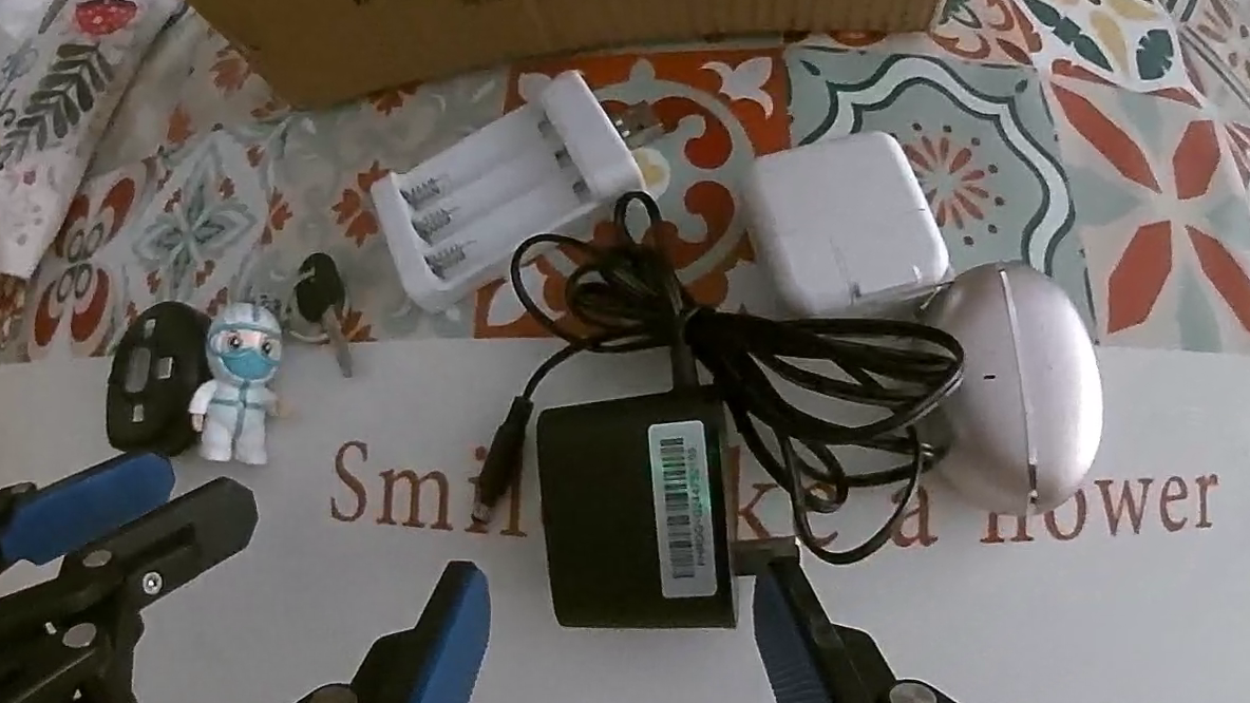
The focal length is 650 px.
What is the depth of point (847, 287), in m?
0.139
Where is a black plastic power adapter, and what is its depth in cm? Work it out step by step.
Position in the image: (635, 514)
Endpoints: (628, 396), (645, 628)
Apparent size = √((645 - 628)² + (628 - 396)²) = 233 px
Real size ≈ 5.1 cm
Depth = focal length · real size / apparent size = 650 · 5.1 / 233 = 14.2 cm
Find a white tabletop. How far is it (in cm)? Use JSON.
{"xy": [1137, 683], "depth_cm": 13.2}
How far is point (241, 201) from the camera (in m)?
0.215
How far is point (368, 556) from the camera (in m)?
0.179
